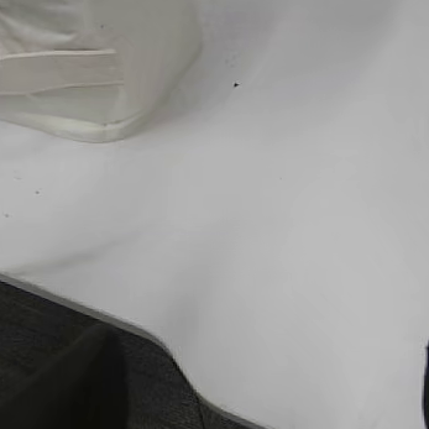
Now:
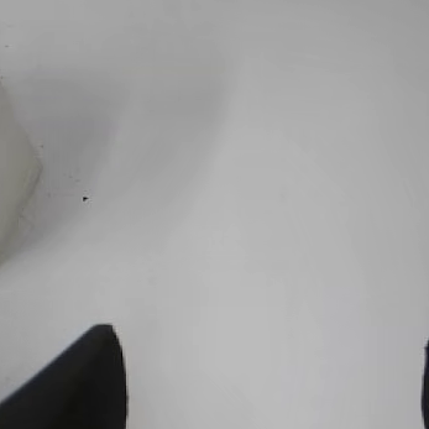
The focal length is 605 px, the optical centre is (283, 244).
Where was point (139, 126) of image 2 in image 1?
[302, 25]
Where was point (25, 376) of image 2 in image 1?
[150, 234]
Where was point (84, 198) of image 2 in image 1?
[235, 84]
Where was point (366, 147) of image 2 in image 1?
out of view
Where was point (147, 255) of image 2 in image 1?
[282, 152]
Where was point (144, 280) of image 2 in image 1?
[274, 175]
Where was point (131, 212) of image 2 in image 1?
[276, 107]
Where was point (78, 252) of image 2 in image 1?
[219, 135]
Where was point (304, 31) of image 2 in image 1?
out of view
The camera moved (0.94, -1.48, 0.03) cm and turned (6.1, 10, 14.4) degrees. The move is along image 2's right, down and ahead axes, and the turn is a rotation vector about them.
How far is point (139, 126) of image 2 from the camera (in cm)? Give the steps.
Same point in image 1: (302, 25)
Lens distortion: small
Without the rotation = (302, 25) rotated by (-6.1, -10, -14.4) degrees = (151, 107)
Disparity in y = 107 - 126 = -19 px
Pixels from centre = 107 - 244 = -137 px
Depth = (focal length · move down - pixels from centre · move ahead) / disparity = (605 · (-1.48) - (-137) · 0.03) / (-19) = (-895.4 - (-4.11)) / (-19) = -891.29 / (-19) = 46.9 cm
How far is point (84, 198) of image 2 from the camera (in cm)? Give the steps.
Same point in image 1: (235, 84)
Lens distortion: small
Without the rotation = (235, 84) rotated by (-6.1, -10, -14.4) degrees = (98, 177)
Disparity in y = 177 - 198 = -21 px
Pixels from centre = 177 - 244 = -67 px
Depth = (focal length · move down - pixels from centre · move ahead) / disparity = (605 · (-1.48) - (-67) · 0.03) / (-21) = (-895.4 - (-2.01)) / (-21) = -893.39 / (-21) = 42.5 cm
